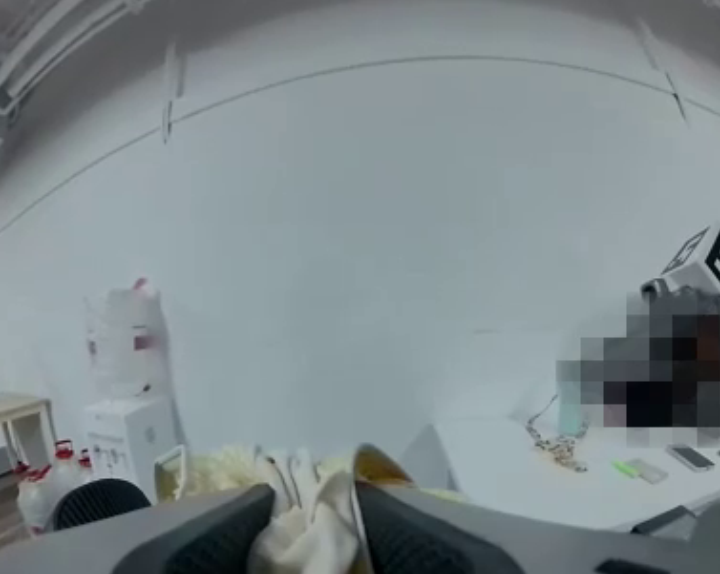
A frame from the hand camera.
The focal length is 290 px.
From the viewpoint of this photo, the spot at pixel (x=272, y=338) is 102.4 centimeters away.
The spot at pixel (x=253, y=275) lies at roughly 105.3 centimeters from the camera.
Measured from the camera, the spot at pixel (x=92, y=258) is 115.5 centimeters away.
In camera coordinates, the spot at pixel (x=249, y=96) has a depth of 113.6 centimeters.
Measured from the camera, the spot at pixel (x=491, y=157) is 101.7 centimeters away.
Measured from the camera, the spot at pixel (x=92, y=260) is 115.5 centimeters away.
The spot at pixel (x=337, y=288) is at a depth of 102.0 centimeters.
